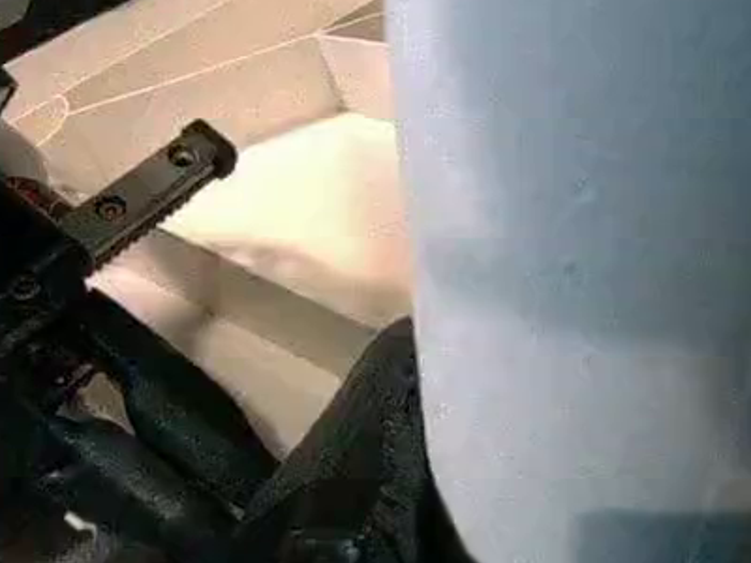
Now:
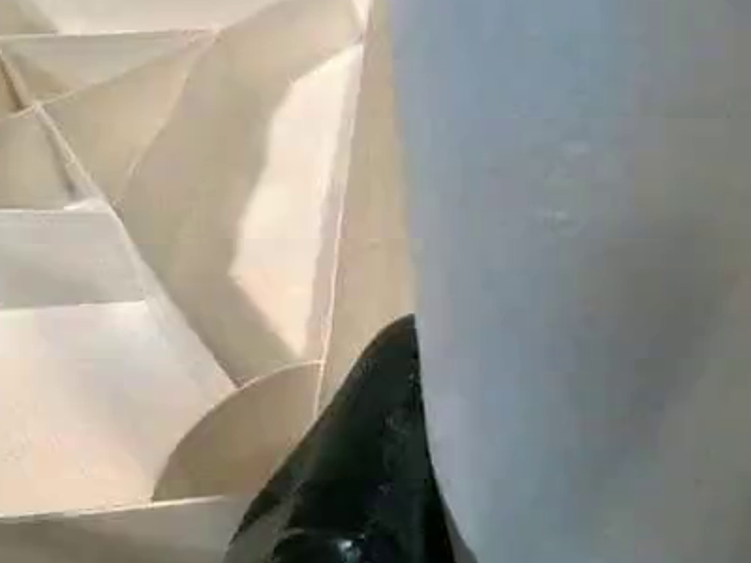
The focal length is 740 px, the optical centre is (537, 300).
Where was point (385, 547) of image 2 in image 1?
on the gripper
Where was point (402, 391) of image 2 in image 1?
on the gripper
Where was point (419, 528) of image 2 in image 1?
on the gripper
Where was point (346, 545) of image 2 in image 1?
on the gripper
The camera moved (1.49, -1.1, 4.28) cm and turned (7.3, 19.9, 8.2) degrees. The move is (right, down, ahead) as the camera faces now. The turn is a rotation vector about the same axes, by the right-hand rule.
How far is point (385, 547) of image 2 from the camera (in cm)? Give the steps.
Match in image 1: it moves with the camera, so can't triangulate
Estimated depth ≈ 6.4 cm
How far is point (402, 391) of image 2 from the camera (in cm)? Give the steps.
Match in image 1: it moves with the camera, so can't triangulate
Estimated depth ≈ 7.7 cm
